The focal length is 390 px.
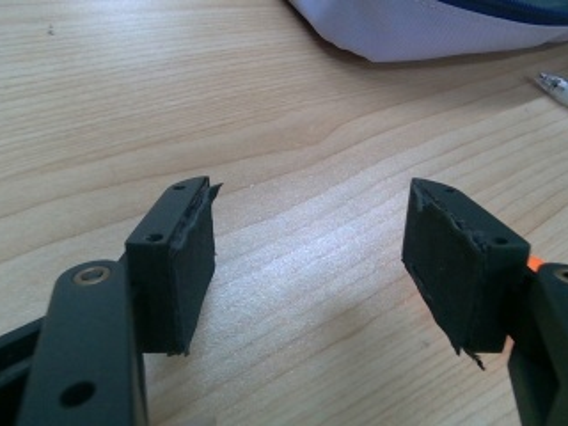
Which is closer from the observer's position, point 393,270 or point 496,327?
point 496,327

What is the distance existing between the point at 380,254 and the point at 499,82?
0.445ft

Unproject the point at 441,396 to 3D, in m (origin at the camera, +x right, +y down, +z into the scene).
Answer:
(0.045, 0.053, 0.109)

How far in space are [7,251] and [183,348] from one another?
0.215 feet

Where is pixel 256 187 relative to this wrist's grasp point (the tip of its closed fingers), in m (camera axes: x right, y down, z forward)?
(-0.015, -0.004, 0.026)

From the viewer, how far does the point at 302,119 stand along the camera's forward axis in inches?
6.14

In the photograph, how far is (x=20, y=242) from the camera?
0.108 meters

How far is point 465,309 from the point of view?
7.5 cm

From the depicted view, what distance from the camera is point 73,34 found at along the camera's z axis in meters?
0.154

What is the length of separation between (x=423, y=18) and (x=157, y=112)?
112 millimetres

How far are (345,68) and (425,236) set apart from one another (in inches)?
4.50

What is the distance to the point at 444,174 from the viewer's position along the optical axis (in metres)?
0.157

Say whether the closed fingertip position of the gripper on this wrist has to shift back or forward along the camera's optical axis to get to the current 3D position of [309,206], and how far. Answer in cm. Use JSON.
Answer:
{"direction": "forward", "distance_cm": 2.7}

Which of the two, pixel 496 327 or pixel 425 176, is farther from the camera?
pixel 425 176

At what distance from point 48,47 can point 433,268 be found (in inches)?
6.24

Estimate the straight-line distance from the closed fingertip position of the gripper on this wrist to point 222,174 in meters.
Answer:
0.038

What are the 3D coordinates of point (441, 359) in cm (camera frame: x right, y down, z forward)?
(4.7, 4.4, 11.5)

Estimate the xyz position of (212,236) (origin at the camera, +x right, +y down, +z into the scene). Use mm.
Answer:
(-19, 6, 104)

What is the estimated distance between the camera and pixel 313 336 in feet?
0.364

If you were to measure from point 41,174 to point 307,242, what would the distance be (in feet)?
0.283

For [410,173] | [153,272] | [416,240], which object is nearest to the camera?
[153,272]

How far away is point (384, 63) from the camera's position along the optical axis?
0.617 feet

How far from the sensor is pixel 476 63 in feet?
0.677

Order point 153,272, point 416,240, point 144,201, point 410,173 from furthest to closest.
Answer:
1. point 410,173
2. point 144,201
3. point 416,240
4. point 153,272

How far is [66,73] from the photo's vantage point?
14.3 centimetres

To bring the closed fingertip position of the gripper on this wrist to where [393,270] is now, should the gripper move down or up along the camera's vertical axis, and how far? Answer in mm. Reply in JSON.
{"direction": "down", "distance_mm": 24}

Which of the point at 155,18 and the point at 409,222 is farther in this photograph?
the point at 155,18
